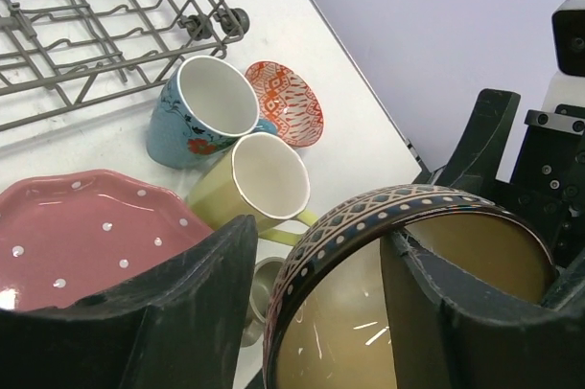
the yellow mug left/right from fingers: Left: 68 mm.
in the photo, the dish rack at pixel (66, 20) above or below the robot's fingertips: Above.
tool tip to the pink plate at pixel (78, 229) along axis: 73 mm.
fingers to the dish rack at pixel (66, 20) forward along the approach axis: 291 mm.
